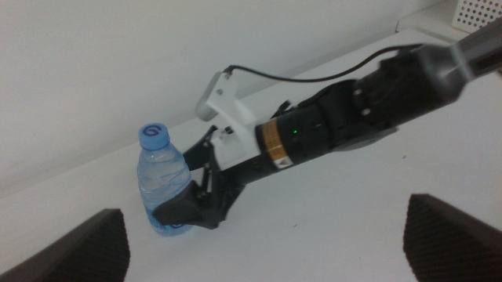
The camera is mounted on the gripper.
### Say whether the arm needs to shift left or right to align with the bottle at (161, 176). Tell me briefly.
Left for the bottle at (161, 176).

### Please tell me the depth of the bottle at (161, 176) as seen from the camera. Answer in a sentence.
I'd say 16.4 in.

